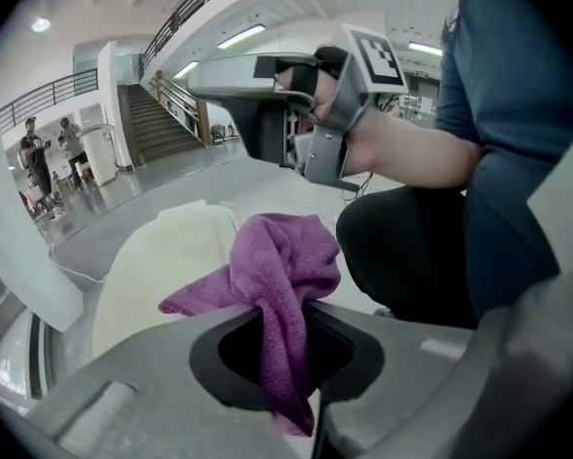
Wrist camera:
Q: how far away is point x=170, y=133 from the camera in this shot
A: Roughly 7.2 feet.
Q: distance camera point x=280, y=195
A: Roughly 4.0 feet.
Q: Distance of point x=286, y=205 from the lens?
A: Roughly 3.5 feet.
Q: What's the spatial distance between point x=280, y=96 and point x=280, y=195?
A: Roughly 3.7 feet.
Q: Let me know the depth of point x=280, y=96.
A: Roughly 0.3 feet.
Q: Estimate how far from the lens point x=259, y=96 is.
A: Roughly 0.3 feet.
